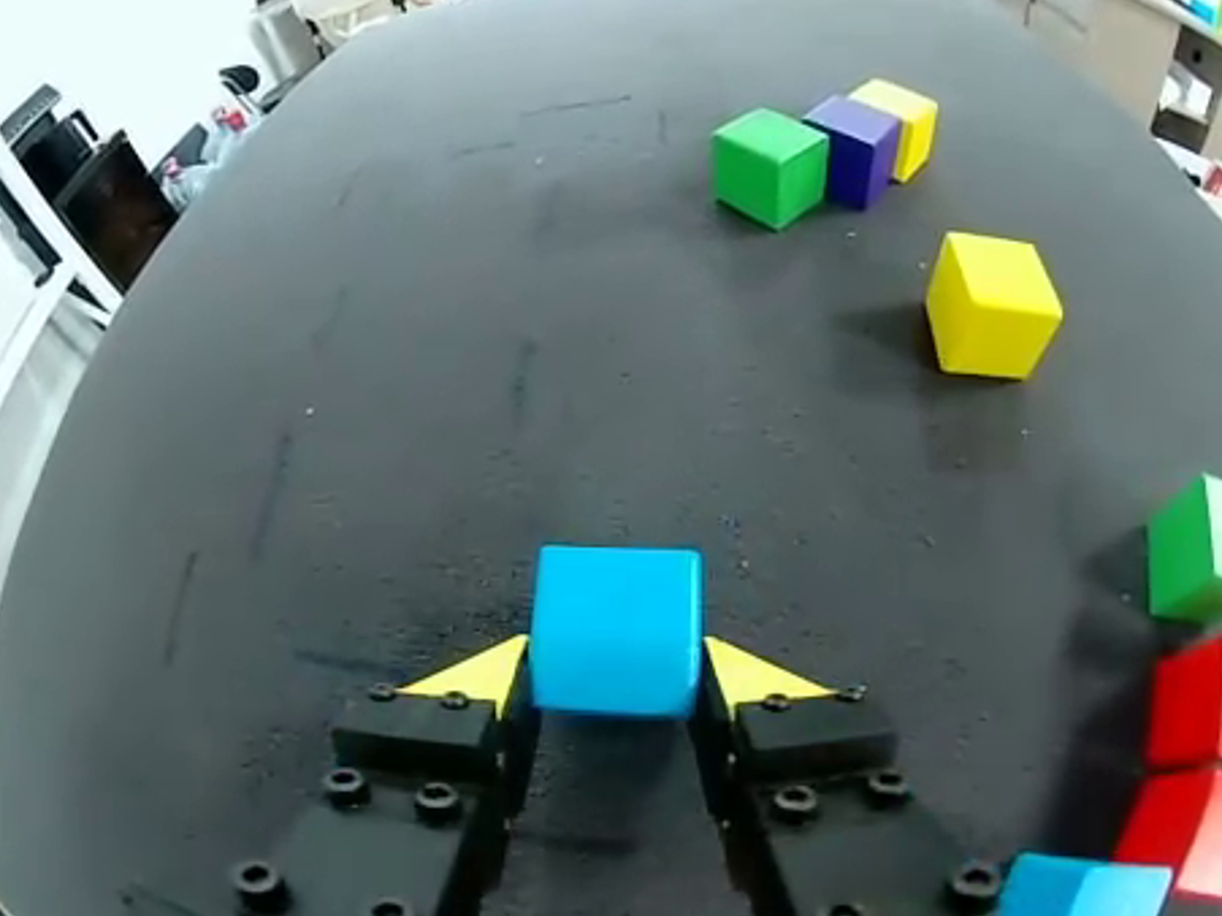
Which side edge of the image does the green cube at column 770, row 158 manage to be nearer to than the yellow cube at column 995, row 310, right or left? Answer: Left.
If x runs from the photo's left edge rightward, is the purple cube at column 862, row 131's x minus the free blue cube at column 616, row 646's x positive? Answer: Yes.
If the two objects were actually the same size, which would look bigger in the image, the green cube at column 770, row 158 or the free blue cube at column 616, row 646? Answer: The free blue cube.
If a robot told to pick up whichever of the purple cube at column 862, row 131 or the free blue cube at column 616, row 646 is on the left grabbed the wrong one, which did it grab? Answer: The purple cube.
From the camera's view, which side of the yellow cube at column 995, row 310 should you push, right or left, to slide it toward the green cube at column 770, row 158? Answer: Right.
